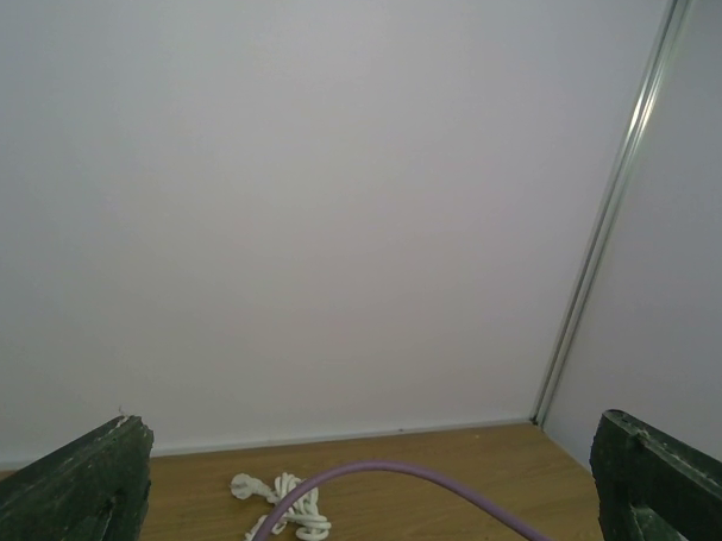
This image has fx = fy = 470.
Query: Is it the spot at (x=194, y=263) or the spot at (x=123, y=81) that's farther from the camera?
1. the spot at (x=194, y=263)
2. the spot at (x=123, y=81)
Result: 1.
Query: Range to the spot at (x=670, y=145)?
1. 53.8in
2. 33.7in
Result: 2.
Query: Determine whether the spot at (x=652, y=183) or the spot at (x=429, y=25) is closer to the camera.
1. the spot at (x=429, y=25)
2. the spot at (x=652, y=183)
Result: 1.
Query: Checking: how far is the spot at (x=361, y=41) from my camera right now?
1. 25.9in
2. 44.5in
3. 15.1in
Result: 1.
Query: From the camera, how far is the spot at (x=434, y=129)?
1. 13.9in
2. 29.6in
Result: 2.
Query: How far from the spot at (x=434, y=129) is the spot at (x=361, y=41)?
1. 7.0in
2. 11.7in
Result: 1.
